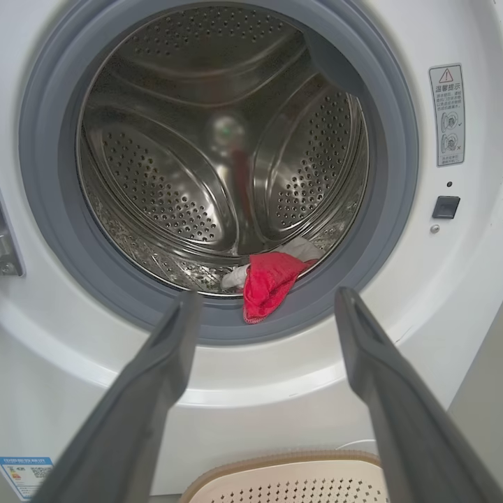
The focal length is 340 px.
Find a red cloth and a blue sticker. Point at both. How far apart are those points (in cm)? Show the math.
Red cloth: pixel (274, 270), depth ≈ 42.4 cm
Blue sticker: pixel (26, 470), depth ≈ 43.8 cm
Offset across the image ≈ 42.2 cm
Depth offset = 43.8 - 42.4 = 1.4 cm
Distance = √(offset across the image² + depth offset²) = √(42.2² + 1.4²) = 42.2 cm
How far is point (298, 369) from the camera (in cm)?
41.6
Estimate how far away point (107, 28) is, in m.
0.23
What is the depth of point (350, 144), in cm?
62.0
